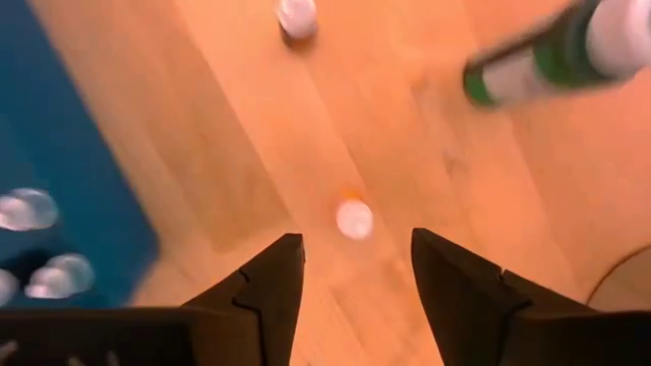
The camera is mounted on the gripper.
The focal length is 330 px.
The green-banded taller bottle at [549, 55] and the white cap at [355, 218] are 9.9 cm apart.
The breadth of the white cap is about 1.7 cm.
